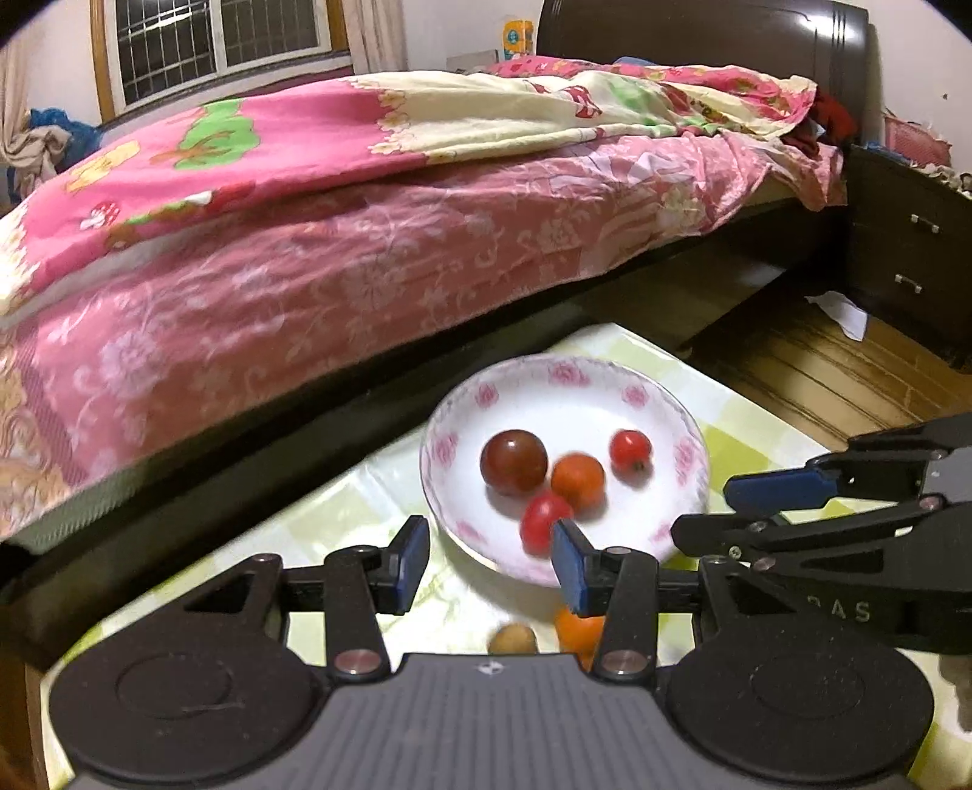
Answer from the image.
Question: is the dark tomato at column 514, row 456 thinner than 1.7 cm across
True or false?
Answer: false

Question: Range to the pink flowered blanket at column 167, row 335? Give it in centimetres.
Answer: 21.0

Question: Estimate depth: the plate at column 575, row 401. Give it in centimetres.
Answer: 33.5

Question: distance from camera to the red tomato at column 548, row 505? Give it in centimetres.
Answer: 25.0

